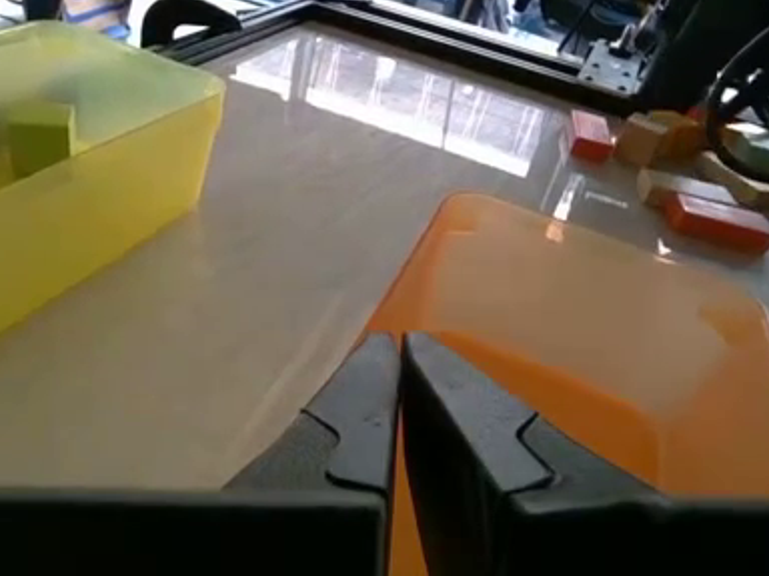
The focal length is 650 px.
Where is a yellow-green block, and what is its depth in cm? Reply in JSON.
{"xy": [39, 121], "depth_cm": 28.1}
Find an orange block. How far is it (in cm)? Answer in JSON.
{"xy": [727, 225], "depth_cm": 41.4}
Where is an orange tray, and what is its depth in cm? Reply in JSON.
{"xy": [611, 333], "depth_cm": 27.4}
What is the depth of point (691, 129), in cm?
50.7
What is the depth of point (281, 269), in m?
0.322
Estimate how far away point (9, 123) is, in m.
0.274
